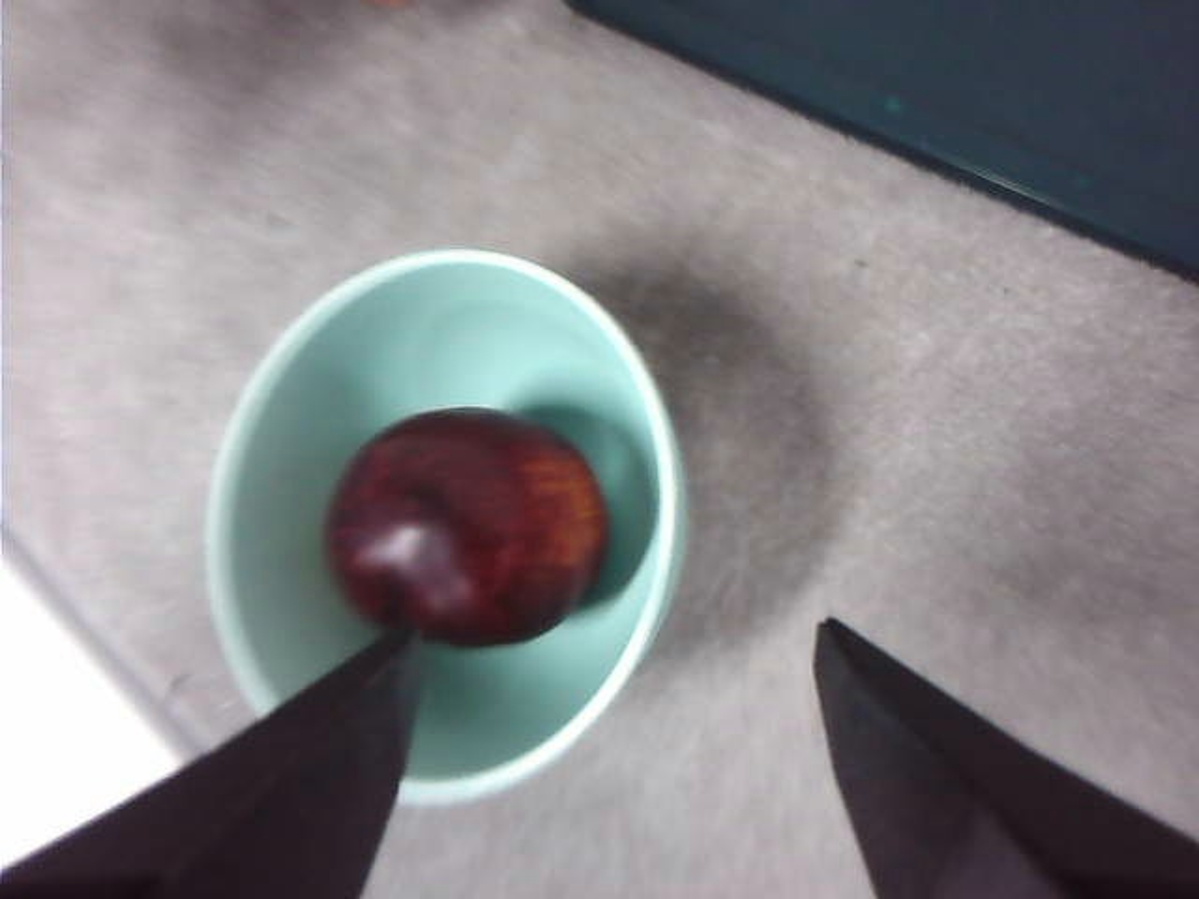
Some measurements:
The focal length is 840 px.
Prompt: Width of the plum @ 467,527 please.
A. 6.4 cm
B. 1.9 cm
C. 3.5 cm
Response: A. 6.4 cm

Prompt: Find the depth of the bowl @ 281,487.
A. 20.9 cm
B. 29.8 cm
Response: A. 20.9 cm

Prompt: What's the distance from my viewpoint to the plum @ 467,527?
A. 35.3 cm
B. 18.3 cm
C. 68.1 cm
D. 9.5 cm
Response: B. 18.3 cm

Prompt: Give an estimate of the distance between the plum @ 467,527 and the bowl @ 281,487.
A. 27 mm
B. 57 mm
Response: B. 57 mm

